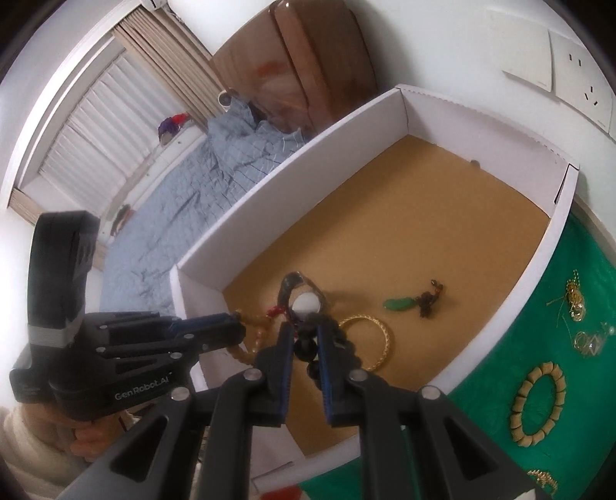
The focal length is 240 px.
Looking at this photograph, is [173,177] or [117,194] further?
[117,194]

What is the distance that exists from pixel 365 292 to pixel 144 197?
3.082 m

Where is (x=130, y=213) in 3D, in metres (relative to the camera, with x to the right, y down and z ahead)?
(-2.086, -0.619, 2.221)

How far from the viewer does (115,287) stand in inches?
51.45

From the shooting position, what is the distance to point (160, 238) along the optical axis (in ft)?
3.998

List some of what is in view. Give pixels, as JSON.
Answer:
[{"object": "green cloth", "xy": [500, 384]}]

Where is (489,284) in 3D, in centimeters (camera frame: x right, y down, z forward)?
(20.9, 2.2, 20.7)

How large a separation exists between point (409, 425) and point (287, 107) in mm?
781

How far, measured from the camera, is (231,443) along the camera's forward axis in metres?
0.047

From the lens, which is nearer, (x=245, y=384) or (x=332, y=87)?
(x=245, y=384)

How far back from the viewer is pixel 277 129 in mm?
959

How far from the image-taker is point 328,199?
0.366 m

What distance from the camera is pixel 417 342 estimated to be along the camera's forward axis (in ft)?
0.729

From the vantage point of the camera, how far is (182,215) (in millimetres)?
1190

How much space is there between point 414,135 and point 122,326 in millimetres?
486

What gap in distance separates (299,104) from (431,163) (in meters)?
0.396

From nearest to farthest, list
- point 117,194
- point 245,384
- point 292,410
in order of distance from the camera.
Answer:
point 245,384 < point 292,410 < point 117,194

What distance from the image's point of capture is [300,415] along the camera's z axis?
0.238 metres
